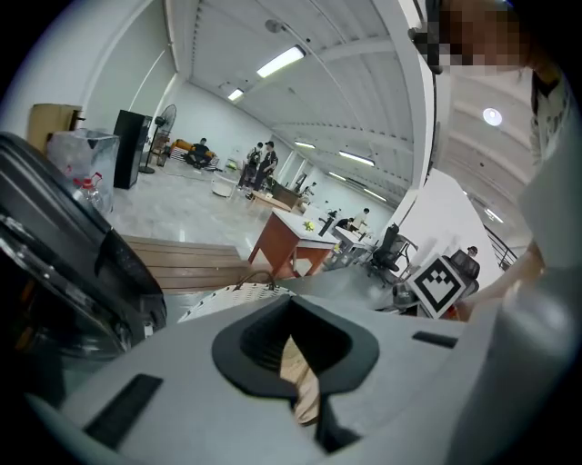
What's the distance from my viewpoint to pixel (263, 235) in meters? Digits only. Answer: 1.19
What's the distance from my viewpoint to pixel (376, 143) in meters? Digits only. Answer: 2.39
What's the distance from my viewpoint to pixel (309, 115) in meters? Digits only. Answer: 3.01
